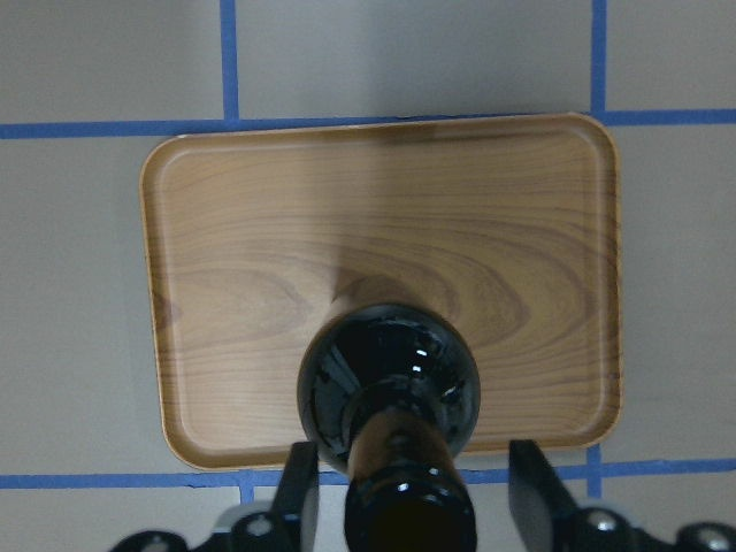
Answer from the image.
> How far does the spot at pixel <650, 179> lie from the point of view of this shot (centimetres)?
35.6 centimetres
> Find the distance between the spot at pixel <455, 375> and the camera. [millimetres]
189 millimetres
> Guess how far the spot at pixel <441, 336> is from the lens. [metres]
0.195 metres
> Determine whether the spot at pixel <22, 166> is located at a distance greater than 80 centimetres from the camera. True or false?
false
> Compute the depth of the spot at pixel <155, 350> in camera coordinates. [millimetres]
356 millimetres
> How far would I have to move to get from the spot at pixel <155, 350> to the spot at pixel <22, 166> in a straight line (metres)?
0.150 metres
